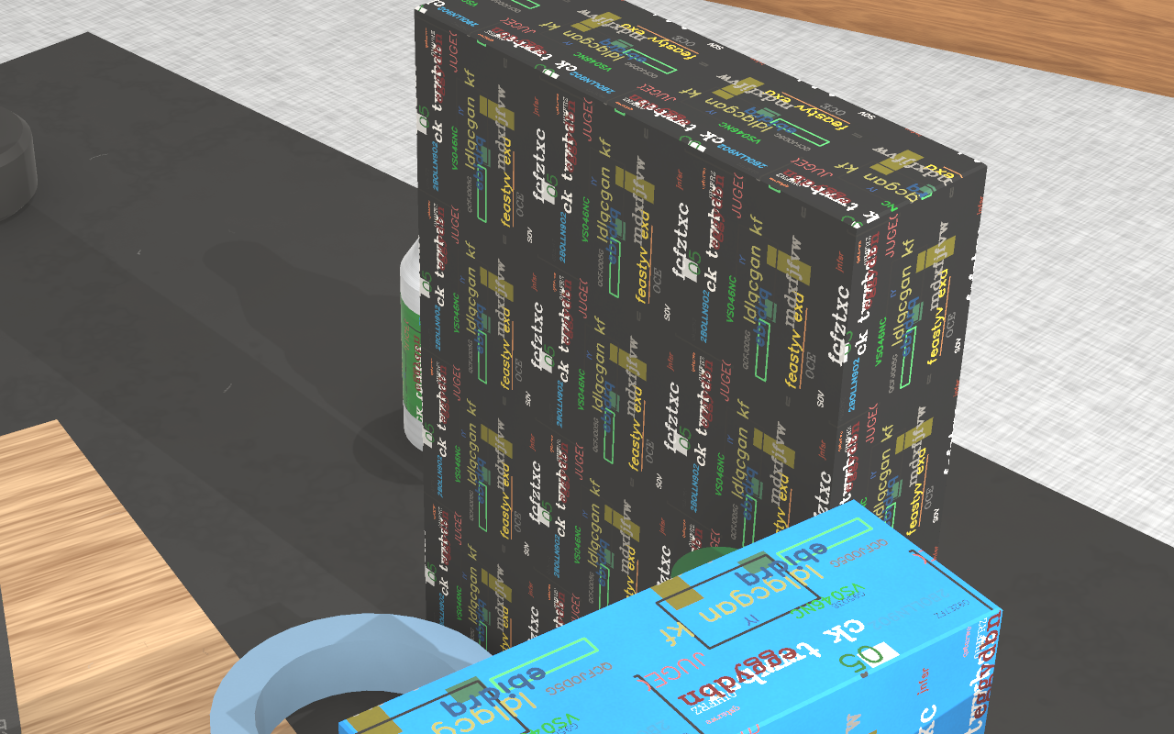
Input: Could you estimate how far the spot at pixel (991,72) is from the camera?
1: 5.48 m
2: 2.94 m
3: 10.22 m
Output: 2
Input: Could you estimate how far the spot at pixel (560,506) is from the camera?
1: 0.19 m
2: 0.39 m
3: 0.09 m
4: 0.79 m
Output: 4
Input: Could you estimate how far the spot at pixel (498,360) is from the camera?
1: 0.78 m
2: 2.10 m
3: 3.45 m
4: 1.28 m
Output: 1
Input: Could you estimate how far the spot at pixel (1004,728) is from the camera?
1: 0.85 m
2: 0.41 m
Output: 1
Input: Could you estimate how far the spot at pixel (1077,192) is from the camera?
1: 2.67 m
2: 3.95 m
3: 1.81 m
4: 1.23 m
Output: 1
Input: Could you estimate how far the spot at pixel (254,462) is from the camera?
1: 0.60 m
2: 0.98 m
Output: 2
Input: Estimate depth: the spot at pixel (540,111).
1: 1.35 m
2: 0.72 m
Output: 2
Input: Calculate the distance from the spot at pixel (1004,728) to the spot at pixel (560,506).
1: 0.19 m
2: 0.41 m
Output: 1
